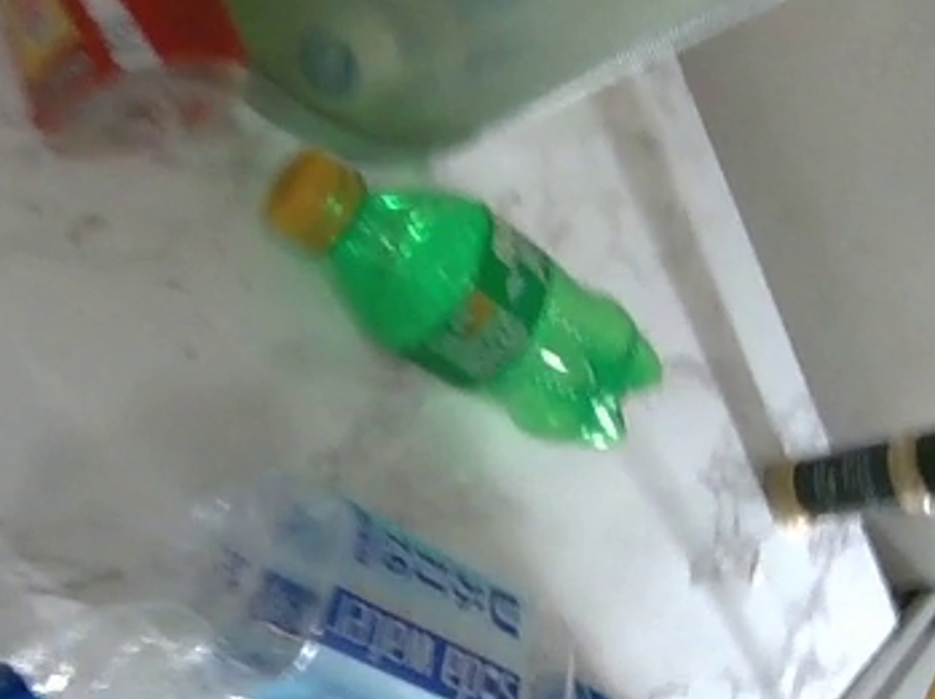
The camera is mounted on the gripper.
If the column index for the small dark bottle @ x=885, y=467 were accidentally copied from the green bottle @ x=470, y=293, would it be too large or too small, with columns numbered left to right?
too small
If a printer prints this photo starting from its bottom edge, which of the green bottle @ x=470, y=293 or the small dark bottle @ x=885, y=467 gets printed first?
the small dark bottle
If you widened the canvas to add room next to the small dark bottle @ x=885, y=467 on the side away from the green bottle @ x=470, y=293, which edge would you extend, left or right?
right
